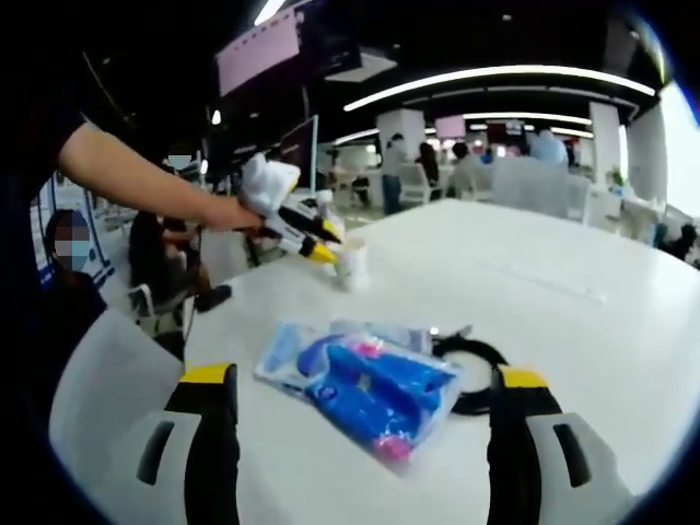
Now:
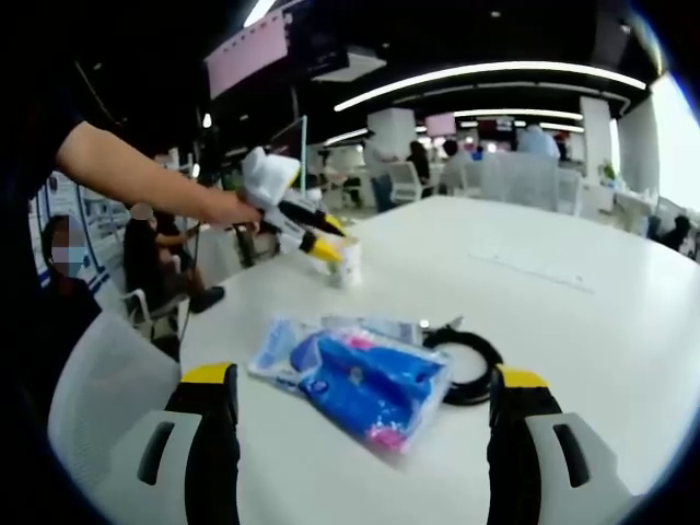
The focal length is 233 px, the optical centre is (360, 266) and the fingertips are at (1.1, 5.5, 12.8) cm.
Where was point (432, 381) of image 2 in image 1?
[442, 391]
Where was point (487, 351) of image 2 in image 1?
[495, 359]
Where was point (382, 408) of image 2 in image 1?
[390, 417]
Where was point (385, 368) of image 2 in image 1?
[394, 376]
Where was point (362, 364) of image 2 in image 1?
[371, 372]
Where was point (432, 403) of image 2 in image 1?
[441, 413]
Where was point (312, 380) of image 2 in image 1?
[320, 385]
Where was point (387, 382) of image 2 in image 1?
[396, 390]
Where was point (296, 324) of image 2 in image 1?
[304, 328]
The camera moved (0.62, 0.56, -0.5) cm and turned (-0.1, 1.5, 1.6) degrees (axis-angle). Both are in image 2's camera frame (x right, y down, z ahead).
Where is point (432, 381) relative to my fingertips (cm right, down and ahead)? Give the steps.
Same point in image 1: (442, 391)
Lens distortion: too large to triangulate
Depth by eye: about 17.3 cm
Right of the camera: about 6.1 cm
Down from the camera: about 9.7 cm
From the fingertips = (right, down, depth) - fingertips = (6.1, 9.7, 17.3) - (1.1, 5.5, 12.8) = (5.0, 4.2, 4.5) cm
Between the fingers? no
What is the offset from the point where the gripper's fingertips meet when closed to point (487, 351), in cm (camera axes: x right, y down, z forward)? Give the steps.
Same point in image 1: (495, 359)
Lens distortion: too large to triangulate
Depth by eye: about 23.3 cm
Right of the camera: about 15.0 cm
Down from the camera: about 10.1 cm
From the fingertips = (right, down, depth) - fingertips = (15.0, 10.1, 23.3) - (1.1, 5.5, 12.8) = (13.9, 4.6, 10.5) cm
Between the fingers? no
